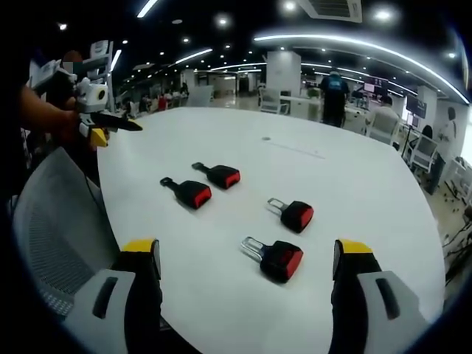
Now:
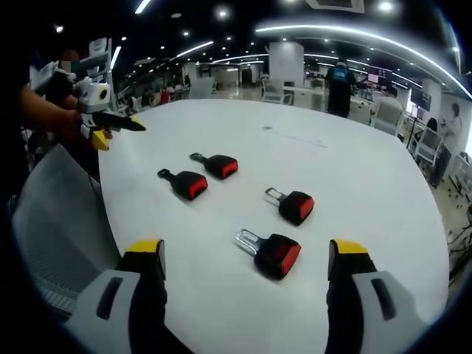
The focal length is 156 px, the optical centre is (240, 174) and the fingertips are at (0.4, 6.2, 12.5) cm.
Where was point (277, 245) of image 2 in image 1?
[282, 251]
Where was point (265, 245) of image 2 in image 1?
[270, 251]
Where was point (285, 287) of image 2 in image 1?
[289, 290]
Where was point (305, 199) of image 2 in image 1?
[305, 208]
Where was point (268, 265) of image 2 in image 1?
[273, 270]
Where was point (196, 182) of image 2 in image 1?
[200, 192]
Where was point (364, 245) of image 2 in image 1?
[368, 245]
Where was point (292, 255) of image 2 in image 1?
[295, 260]
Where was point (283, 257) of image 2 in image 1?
[287, 262]
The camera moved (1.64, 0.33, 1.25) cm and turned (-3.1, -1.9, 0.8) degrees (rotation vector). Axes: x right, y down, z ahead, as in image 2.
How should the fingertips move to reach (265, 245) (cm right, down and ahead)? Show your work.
In image 1: (270, 251)
Lens distortion: small
Without the rotation = (270, 251) rotated by (3.1, 1.9, -0.8) degrees = (276, 241)
Parallax in x = 276 - 265 = 11 px
Pixels from centre = 276 - 240 = 36 px
Depth = (focal length * move right - pixels from centre * move ahead) / parallax = (156 * 1.64 - 36 * 1.25) / 11 = (255.84 - 45) / 11 = 210.84 / 11 = 19.2 cm
Right of the camera ≈ 3.4 cm
Down from the camera ≈ 9.4 cm
From the fingertips = (right, down, depth) - fingertips = (3.4, 9.4, 19.2) - (0.4, 6.2, 12.5) = (3.0, 3.2, 6.7) cm
Is that point where the fingertips would close? no
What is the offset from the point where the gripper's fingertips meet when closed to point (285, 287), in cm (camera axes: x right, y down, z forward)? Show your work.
In image 1: (289, 290)
Lens distortion: too large to triangulate
Depth by eye ≈ 14.8 cm
Right of the camera ≈ 5.6 cm
Down from the camera ≈ 13.8 cm
From the fingertips = (right, down, depth) - fingertips = (5.6, 13.8, 14.8) - (0.4, 6.2, 12.5) = (5.2, 7.6, 2.3) cm
Is that point where the fingertips would close? no
